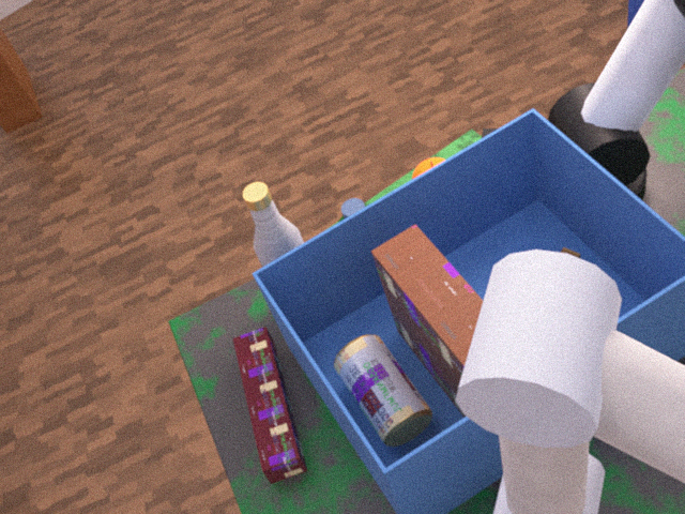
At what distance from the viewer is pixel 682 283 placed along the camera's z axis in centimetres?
90.4

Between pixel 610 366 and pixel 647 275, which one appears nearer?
pixel 610 366

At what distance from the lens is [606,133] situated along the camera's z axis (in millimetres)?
1077

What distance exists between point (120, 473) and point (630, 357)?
148.8cm

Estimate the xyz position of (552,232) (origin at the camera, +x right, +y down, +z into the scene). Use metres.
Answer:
(0.279, -0.032, 1.180)

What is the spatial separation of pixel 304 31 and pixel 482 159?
5.368 feet

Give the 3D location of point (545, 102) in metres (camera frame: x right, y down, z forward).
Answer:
(0.510, -0.389, 2.234)

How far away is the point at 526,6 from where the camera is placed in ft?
8.102

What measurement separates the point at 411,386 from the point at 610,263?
0.310m

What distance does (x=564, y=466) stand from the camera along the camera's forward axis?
67.2 cm

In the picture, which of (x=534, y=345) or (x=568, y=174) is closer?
(x=534, y=345)

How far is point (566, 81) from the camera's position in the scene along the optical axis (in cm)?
226.1

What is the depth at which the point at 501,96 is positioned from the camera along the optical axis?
89.72 inches

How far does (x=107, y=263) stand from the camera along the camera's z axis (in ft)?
7.294

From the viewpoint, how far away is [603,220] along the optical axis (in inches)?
42.29

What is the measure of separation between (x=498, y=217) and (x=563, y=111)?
16.4 centimetres

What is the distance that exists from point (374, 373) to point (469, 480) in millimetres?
161

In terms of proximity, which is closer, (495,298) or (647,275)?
(495,298)

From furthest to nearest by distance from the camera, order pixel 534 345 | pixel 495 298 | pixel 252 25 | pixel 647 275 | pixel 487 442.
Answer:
pixel 252 25, pixel 647 275, pixel 487 442, pixel 495 298, pixel 534 345

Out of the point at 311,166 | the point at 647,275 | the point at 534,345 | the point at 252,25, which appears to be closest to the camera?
the point at 534,345

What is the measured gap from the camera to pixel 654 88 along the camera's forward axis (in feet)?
3.393

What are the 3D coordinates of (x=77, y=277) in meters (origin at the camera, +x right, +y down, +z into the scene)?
(-0.661, 0.052, 2.217)

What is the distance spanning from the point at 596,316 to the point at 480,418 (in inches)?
4.08
